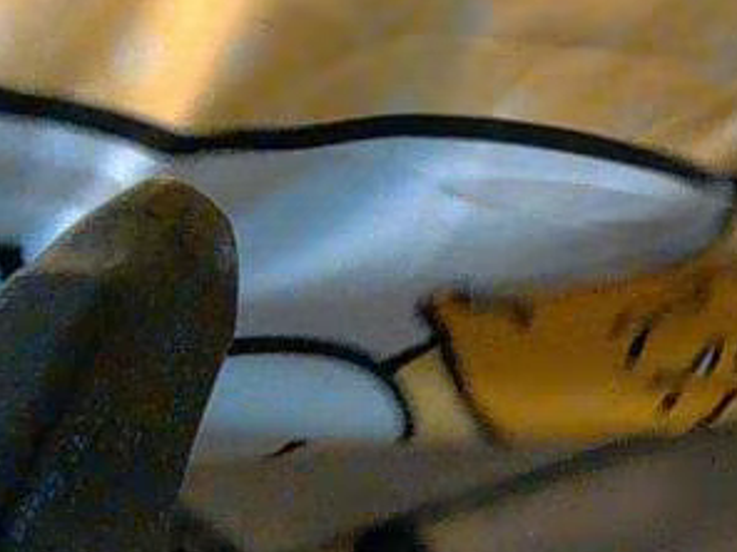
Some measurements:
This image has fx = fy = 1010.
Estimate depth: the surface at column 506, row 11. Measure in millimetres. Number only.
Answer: 205
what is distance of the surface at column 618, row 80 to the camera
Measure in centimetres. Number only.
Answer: 21.7
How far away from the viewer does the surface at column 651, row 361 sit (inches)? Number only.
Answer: 11.8
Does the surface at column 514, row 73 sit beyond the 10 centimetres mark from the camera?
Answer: Yes.
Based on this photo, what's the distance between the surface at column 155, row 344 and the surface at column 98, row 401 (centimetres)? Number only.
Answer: 1.3
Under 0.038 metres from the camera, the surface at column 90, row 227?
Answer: No.
